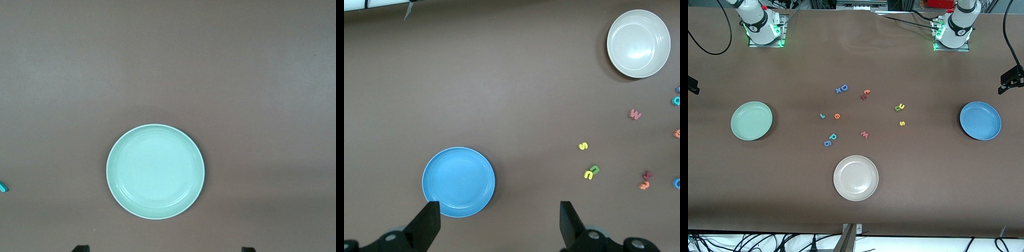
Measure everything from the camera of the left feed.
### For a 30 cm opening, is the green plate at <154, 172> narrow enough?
yes

